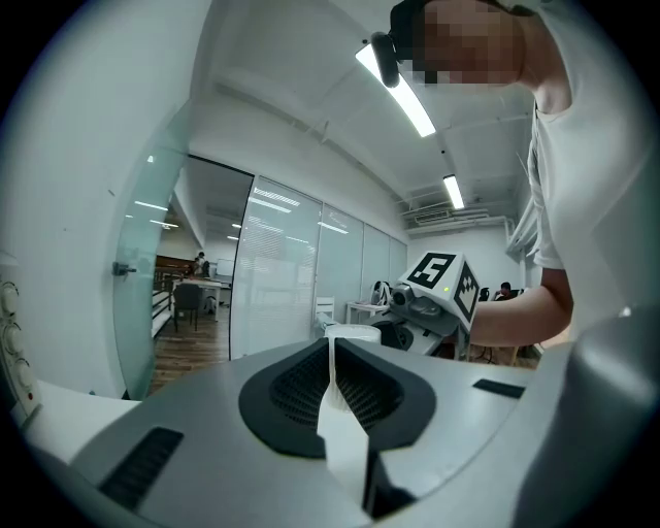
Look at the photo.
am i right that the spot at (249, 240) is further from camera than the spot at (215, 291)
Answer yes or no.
no
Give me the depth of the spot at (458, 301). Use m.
0.12 m
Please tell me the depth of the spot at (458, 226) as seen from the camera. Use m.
3.40 m
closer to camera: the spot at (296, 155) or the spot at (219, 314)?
the spot at (296, 155)
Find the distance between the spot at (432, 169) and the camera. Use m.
2.61 m
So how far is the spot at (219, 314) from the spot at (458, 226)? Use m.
6.28 m
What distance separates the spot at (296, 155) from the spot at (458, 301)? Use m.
2.77 m
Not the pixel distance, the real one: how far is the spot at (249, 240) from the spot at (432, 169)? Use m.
3.58 m
